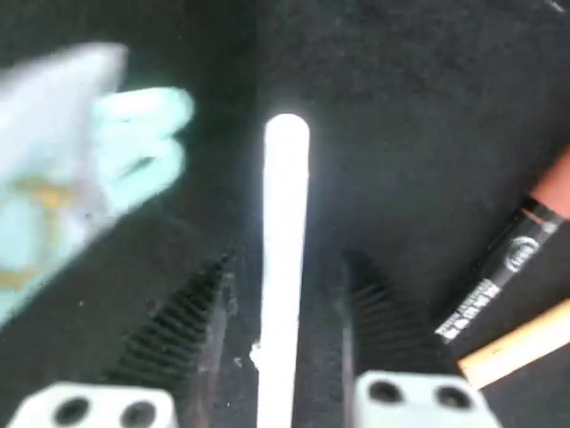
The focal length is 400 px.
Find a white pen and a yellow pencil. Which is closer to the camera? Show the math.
White pen: pixel (285, 205), depth ~ 11.4 cm
Yellow pencil: pixel (521, 342), depth ~ 14.1 cm
Depths: 11.4 < 14.1
Closer: white pen
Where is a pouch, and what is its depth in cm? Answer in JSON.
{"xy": [62, 178], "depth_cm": 12.5}
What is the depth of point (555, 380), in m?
0.15
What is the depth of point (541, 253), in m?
0.13
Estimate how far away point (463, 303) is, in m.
0.14
